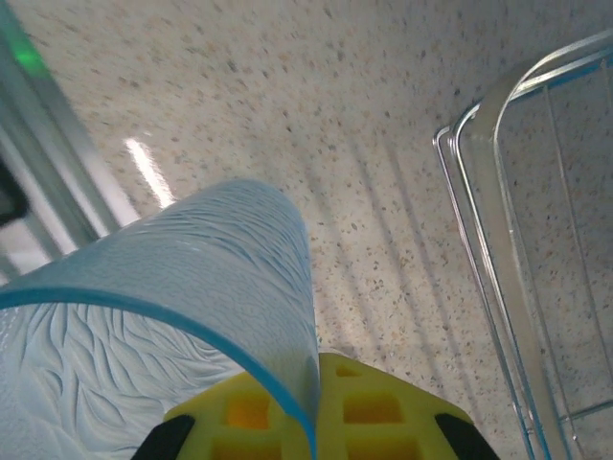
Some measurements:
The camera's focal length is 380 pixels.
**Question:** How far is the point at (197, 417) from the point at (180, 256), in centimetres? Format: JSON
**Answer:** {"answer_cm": 3.3}

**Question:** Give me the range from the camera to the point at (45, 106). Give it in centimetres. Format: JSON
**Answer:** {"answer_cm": 19.9}

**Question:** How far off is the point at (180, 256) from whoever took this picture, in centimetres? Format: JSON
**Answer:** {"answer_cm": 8.0}

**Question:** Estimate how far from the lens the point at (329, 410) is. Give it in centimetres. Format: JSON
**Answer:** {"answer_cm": 6.4}

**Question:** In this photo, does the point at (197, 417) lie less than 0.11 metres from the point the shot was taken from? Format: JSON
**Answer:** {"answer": true}

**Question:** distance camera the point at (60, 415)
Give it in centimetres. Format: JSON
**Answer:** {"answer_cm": 10.3}

